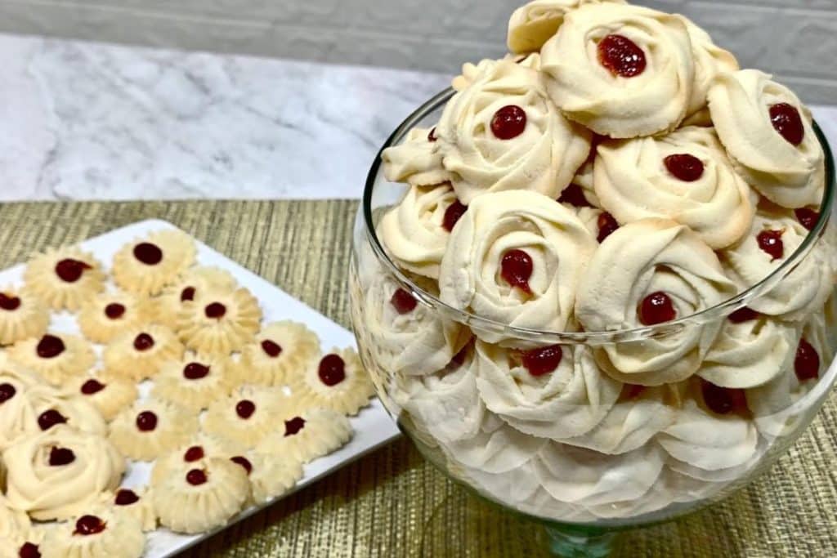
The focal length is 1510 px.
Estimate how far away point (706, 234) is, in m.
0.48
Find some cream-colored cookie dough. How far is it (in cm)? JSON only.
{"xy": [764, 140], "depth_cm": 48.6}
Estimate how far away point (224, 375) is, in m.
0.71
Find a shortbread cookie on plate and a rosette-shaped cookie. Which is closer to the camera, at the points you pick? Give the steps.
Shortbread cookie on plate: pixel (308, 436), depth ≈ 65.2 cm
Rosette-shaped cookie: pixel (651, 298), depth ≈ 46.4 cm
Comparison: 46.4 < 65.2
Answer: rosette-shaped cookie
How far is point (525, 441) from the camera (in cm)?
48.5
